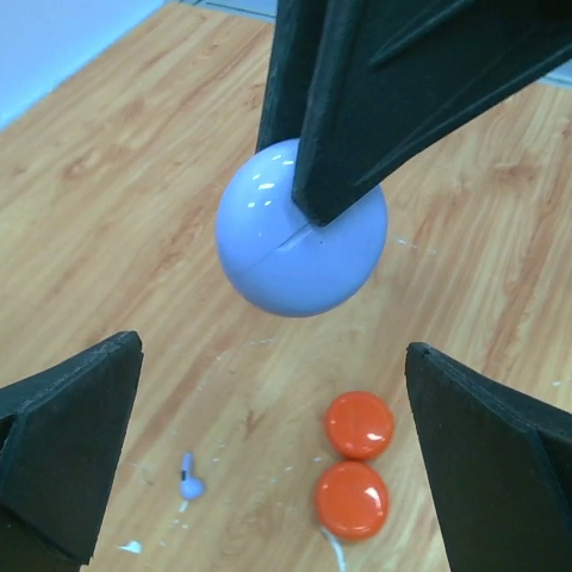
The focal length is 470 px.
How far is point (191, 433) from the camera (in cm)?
35.7
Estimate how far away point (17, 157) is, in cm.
57.1
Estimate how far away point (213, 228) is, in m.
0.471
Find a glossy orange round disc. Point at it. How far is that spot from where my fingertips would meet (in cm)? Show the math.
Where the fingertips would meet: at (269, 348), depth ≈ 14.9 cm
Glossy orange round disc: at (350, 491), depth ≈ 30.3 cm
Forward = object depth - fingertip depth = 30.3 - 14.9 = 15.4 cm
Right of the fingertips ≈ 5.2 cm
Down from the fingertips ≈ 11.3 cm
Distance = √(forward² + right² + down²) = √(15.4² + 5.2² + 11.3²) = 19.8 cm
